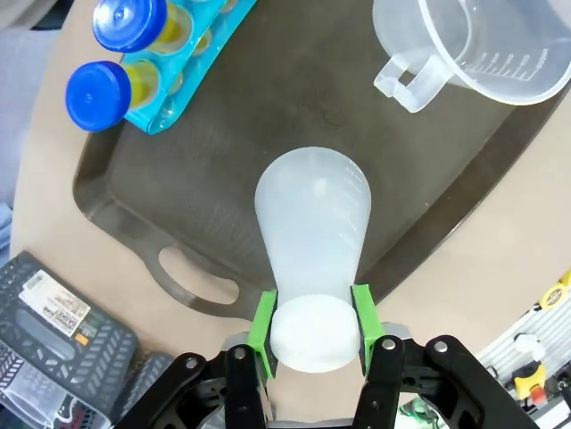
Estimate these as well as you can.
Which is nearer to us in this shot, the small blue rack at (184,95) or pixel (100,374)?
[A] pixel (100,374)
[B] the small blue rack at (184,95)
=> B
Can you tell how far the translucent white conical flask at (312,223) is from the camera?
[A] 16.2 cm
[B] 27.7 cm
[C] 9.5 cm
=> A
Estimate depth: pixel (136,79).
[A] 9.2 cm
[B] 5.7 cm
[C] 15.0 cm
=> C
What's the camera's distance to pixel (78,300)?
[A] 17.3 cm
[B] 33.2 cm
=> B
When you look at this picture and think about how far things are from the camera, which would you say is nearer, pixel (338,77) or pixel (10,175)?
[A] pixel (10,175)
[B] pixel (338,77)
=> B
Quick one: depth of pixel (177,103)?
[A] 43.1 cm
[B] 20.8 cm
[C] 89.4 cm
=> B
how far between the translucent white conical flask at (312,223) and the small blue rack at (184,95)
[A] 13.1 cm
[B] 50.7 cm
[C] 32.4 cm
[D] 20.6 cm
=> A
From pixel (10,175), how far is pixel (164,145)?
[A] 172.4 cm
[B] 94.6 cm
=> A
